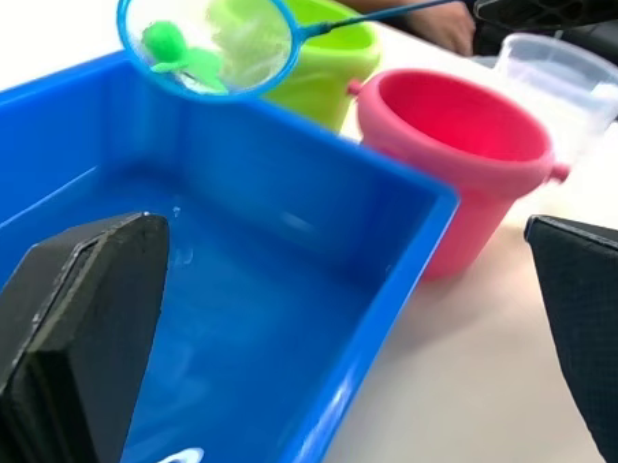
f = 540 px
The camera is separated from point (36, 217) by 0.263 m.
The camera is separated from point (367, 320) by 0.184 m.
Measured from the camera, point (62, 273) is 0.066 m away.
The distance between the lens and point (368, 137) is 0.281 m.
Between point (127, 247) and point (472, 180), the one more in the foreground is point (127, 247).
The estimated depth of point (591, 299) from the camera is 0.079 m.
